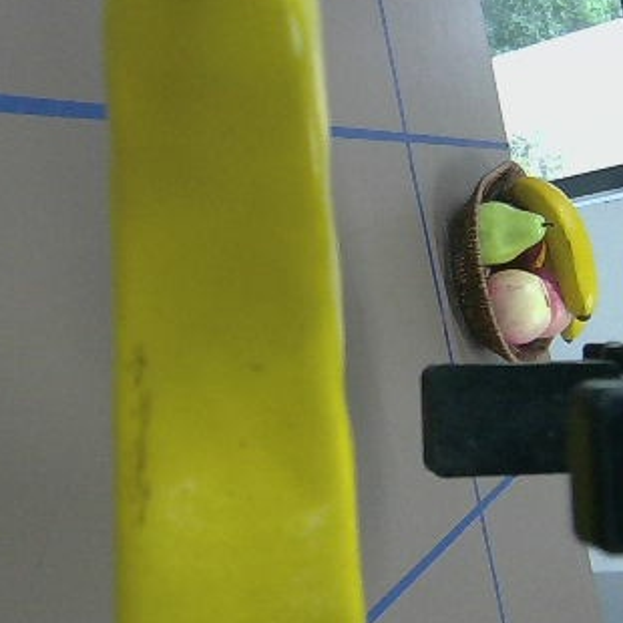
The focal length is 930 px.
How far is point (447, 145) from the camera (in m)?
1.088
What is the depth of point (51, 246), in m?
0.507
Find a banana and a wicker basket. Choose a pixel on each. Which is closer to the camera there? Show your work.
Banana: at (240, 583), depth ≈ 12.3 cm
Wicker basket: at (467, 276), depth ≈ 102.8 cm
Comparison: 12.3 < 102.8
Answer: banana
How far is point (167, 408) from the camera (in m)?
0.127
